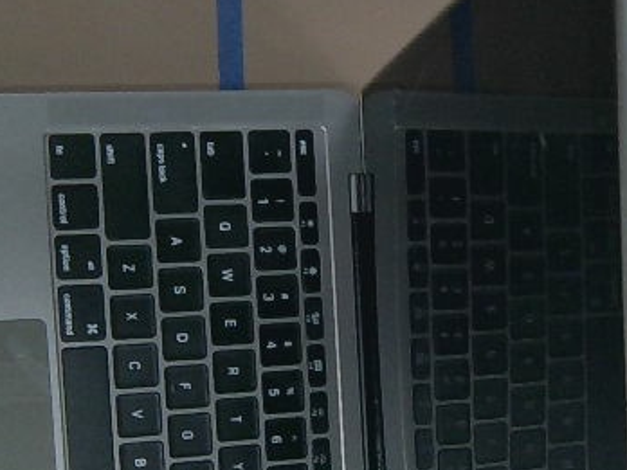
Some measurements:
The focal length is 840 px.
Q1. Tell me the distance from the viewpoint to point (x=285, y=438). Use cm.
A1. approx. 32.6 cm

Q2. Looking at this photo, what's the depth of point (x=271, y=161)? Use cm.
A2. approx. 32.9 cm

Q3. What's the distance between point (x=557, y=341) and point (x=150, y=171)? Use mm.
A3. approx. 198 mm

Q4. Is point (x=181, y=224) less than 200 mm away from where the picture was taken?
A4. no

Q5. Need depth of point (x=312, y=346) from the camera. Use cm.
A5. approx. 32.8 cm

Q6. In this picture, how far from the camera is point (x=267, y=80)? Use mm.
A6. approx. 337 mm

